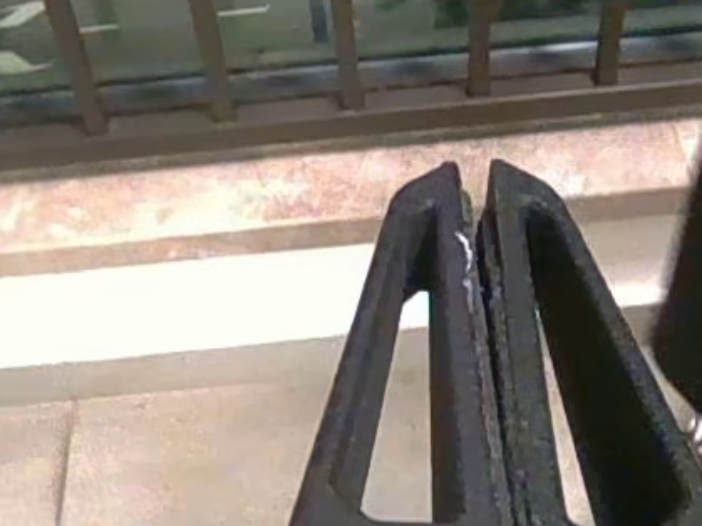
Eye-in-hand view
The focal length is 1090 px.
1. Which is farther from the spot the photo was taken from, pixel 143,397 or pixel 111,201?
pixel 143,397
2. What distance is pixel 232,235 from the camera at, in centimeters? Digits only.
106.4
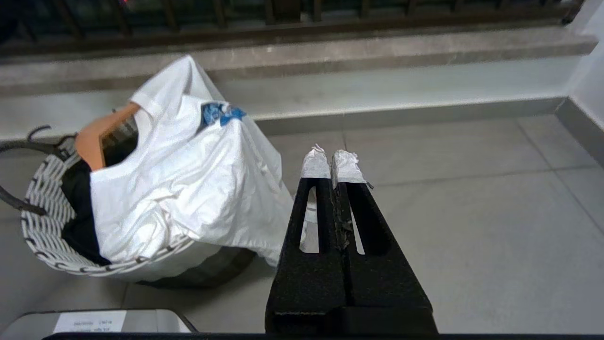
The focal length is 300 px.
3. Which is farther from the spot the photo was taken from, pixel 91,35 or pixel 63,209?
pixel 91,35
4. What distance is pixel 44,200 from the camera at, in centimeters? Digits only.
51.6
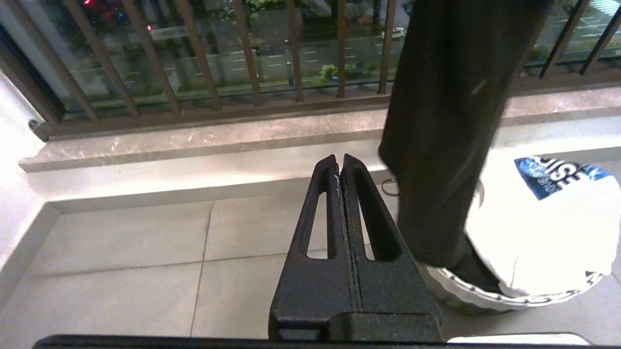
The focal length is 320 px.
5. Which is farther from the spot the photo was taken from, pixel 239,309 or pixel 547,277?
pixel 239,309
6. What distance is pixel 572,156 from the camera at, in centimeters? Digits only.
113.3
